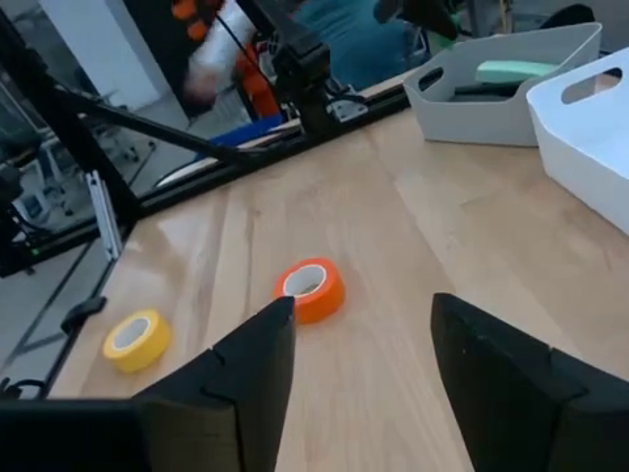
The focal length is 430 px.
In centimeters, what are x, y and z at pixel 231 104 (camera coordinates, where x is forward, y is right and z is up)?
(293.7, -57.5, 91.3)

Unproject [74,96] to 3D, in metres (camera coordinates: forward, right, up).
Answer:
(0.629, -0.358, 0.208)

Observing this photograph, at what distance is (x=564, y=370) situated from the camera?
0.211 ft

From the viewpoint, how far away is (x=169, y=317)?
46.8 centimetres

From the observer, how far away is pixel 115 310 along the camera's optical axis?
52.6 cm

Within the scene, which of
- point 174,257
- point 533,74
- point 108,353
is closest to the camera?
point 108,353

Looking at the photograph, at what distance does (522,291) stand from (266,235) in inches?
12.21

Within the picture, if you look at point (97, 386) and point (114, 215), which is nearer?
point (97, 386)

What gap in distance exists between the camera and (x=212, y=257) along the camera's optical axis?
1.769ft

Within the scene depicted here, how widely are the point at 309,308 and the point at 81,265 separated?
295.2cm

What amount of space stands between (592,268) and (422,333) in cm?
13.3

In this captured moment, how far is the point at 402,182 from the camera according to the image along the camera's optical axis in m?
0.504

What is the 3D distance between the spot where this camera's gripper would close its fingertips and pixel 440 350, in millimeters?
22

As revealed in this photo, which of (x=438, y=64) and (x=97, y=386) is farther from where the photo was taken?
(x=438, y=64)

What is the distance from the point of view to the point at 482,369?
7.8 cm

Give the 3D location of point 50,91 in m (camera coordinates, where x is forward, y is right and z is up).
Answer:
(0.620, -0.387, 0.212)

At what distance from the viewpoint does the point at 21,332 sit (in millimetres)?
2432

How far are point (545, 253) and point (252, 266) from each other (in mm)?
298

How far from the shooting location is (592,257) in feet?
1.026

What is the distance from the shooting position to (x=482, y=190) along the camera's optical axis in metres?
0.431

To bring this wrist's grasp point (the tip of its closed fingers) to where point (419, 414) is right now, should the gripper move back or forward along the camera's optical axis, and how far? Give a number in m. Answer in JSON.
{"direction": "forward", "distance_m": 0.160}

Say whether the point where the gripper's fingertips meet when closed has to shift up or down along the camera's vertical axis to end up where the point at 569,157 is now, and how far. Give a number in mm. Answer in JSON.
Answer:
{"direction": "up", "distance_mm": 84}

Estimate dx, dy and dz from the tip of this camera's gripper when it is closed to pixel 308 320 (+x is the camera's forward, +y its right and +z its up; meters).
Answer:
(0.262, -0.017, -0.055)

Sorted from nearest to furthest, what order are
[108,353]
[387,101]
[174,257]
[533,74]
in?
[108,353] → [533,74] → [174,257] → [387,101]

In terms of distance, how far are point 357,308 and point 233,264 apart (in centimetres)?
19.6

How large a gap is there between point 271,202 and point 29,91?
0.388 m

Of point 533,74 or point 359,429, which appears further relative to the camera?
point 533,74
